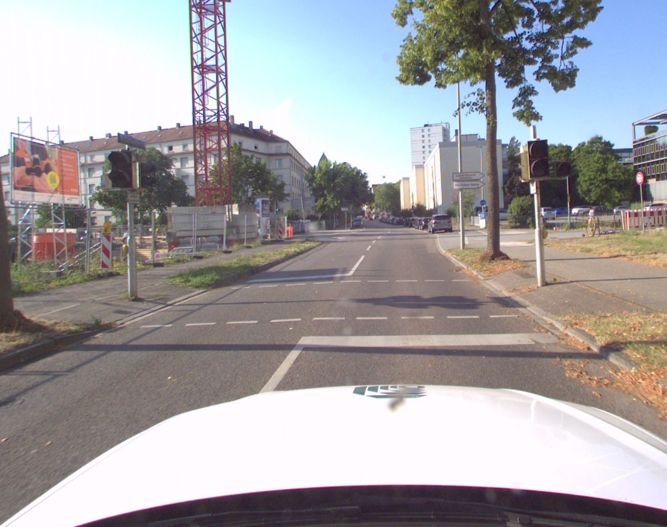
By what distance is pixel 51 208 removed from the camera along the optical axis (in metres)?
70.9

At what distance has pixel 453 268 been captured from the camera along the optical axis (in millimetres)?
13019

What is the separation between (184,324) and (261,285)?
13.4ft

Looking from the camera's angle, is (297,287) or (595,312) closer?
(595,312)

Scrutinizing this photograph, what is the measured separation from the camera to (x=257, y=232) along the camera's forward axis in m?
35.8

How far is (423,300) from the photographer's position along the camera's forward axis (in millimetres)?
8196

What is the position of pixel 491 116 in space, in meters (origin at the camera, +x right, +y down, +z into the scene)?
(4.60, -4.19, 11.90)

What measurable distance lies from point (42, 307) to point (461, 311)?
24.7 feet

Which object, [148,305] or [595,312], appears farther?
[148,305]

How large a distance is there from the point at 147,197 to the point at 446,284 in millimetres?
44845

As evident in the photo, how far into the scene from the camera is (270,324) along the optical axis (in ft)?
22.9

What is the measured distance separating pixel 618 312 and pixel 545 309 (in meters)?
1.19

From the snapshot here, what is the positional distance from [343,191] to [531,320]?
206 feet

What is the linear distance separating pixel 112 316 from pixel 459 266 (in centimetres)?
927

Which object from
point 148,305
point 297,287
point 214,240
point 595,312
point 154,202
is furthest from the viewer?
point 154,202

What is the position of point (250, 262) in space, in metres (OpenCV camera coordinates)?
(-2.78, -0.07, 15.71)

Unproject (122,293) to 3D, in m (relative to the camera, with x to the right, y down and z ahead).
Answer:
(-4.57, 0.60, 10.39)

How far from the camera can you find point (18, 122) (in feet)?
48.0

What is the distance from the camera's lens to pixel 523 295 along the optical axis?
8.04 meters

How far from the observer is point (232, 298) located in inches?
386

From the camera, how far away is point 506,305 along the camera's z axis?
24.4 feet

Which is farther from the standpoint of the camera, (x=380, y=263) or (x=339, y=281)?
(x=380, y=263)

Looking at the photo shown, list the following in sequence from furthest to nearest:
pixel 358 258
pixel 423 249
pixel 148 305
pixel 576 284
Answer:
pixel 423 249 > pixel 358 258 > pixel 148 305 > pixel 576 284
